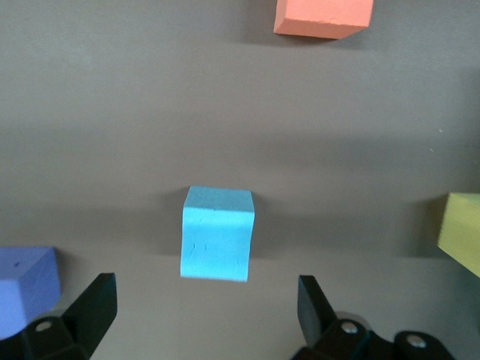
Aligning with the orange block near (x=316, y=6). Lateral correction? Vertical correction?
2.8 inches right, 6.5 inches up
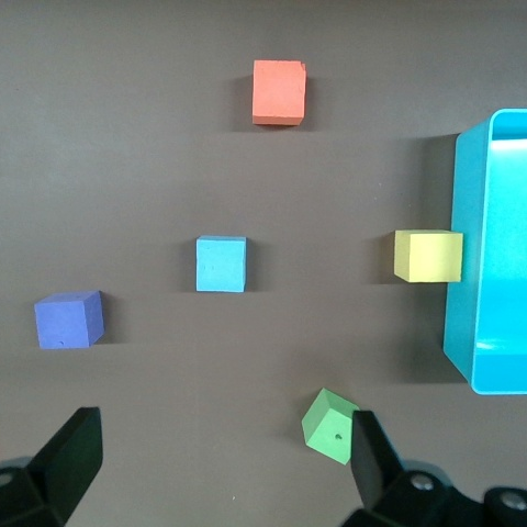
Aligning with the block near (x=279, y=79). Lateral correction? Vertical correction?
1.5 inches right, 9.1 inches up
